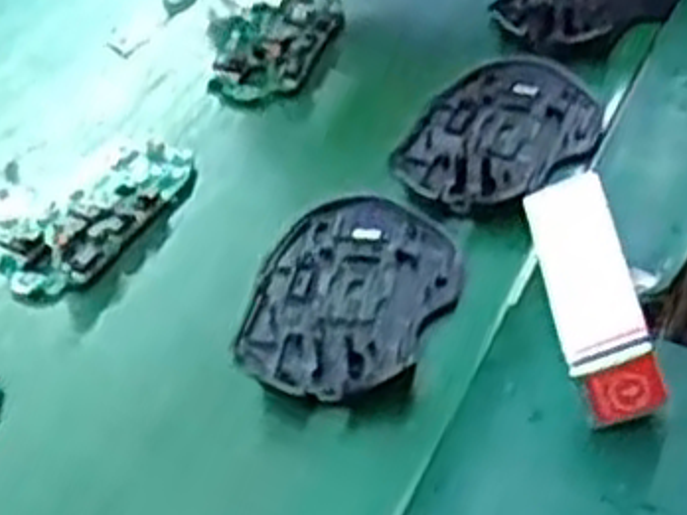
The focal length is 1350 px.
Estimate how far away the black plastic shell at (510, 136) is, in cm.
58.4
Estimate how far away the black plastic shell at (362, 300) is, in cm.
50.7
